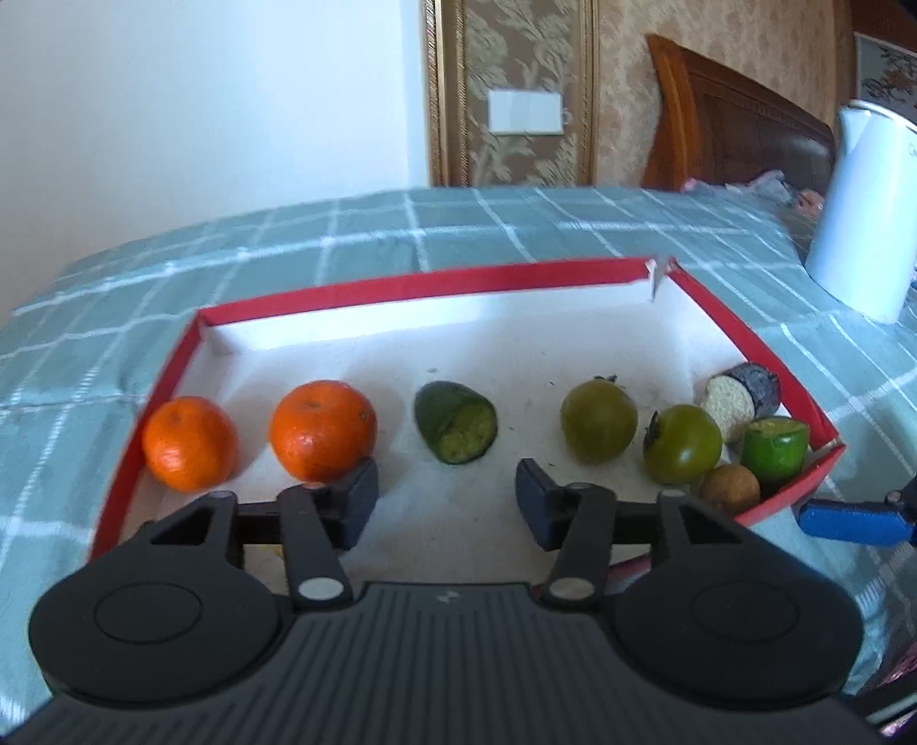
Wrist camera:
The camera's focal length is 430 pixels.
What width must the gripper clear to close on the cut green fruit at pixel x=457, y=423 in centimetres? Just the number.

3.2

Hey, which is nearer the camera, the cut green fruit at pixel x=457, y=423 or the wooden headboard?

cut green fruit

